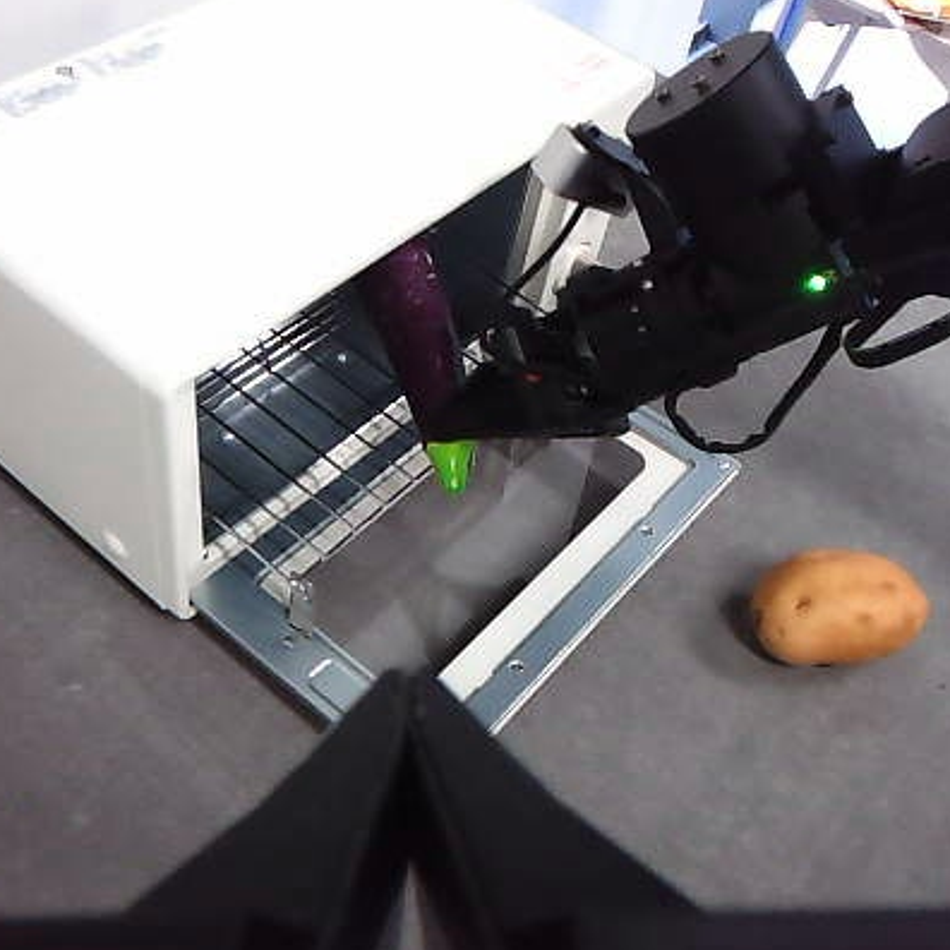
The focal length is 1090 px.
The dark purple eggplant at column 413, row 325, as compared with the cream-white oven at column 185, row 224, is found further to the right in the image.
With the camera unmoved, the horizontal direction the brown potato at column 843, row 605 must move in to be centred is left.
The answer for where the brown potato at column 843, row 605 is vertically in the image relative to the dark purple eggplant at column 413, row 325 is down.
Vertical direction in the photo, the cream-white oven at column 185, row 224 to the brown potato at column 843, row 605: down.
